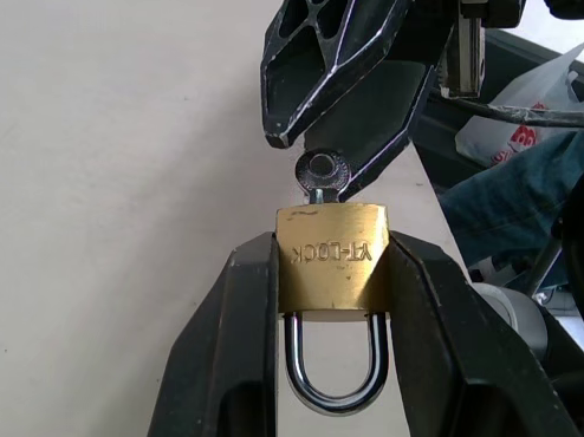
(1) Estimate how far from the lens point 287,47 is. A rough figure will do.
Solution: 0.09 m
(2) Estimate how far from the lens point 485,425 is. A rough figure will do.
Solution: 0.06 m
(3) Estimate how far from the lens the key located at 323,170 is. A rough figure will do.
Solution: 0.10 m
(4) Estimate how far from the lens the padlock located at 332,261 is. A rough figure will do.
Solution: 0.09 m
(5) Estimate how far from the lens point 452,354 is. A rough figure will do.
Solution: 0.06 m
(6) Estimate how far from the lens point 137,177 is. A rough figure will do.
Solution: 0.24 m
